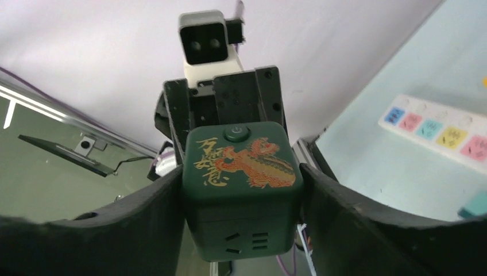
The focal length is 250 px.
Prompt: How far in front of the end effector tip, along its axis, is the teal power strip at (474, 209)? A rough figure will do. Use a full sentence.
Response: The forward distance from the fingertips along the tool axis to the teal power strip at (474, 209) is 0.05 meters.

Prompt: What's the forward offset of the white power strip at (447, 129) from the fingertips along the tool axis? A rough figure will do. Use a full sentence.
Response: The axial distance from the jaws to the white power strip at (447, 129) is 0.19 meters.

Prompt: Sideways distance, fingertips to the teal power strip at (474, 209)? A rough figure will do. Use a full sentence.
Response: The sideways correction needed to align the end effector with the teal power strip at (474, 209) is 0.31 meters to the right.

Prompt: Relative to my fingertips, how far to the side is the white power strip at (447, 129)? A rough figure will do. Use a full sentence.
Response: For the fingers to line up with the white power strip at (447, 129), the hand should shift 0.33 meters to the right.

